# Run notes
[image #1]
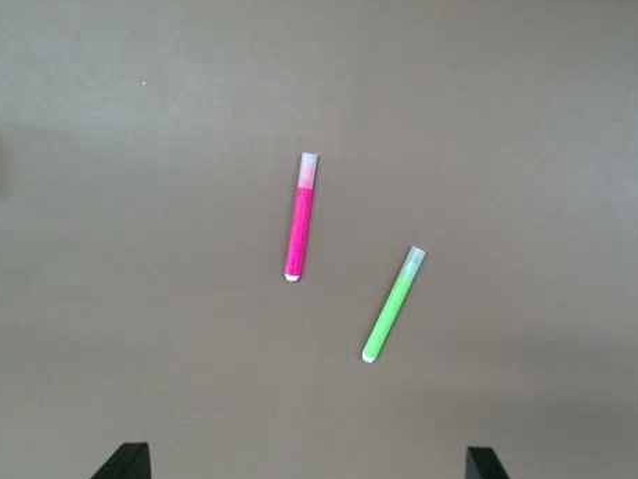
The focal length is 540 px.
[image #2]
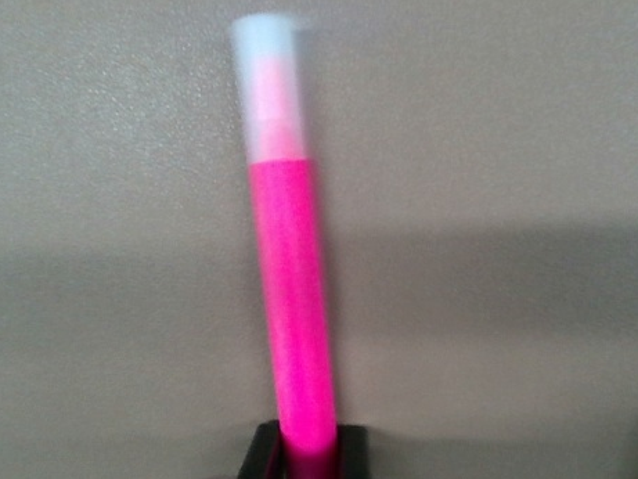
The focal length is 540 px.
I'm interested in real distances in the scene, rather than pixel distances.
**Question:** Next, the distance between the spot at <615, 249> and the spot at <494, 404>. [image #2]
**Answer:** 53mm

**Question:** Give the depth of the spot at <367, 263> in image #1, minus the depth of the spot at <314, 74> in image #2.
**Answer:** 418mm

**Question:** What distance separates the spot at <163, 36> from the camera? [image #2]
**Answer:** 147mm

